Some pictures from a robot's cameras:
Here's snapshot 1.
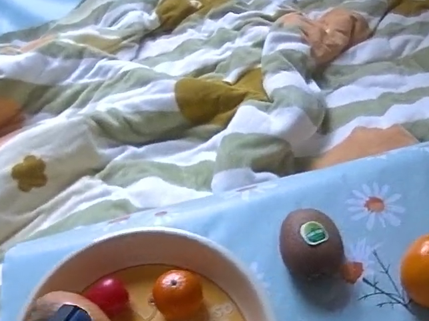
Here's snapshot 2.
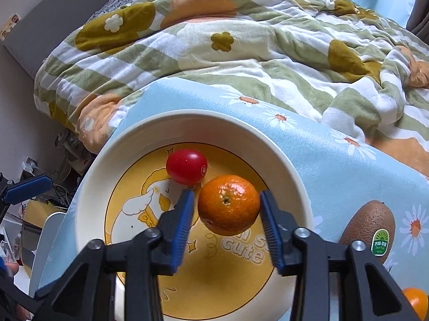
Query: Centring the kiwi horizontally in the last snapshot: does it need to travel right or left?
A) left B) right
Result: A) left
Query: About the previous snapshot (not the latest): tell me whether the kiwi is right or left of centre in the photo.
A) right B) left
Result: A) right
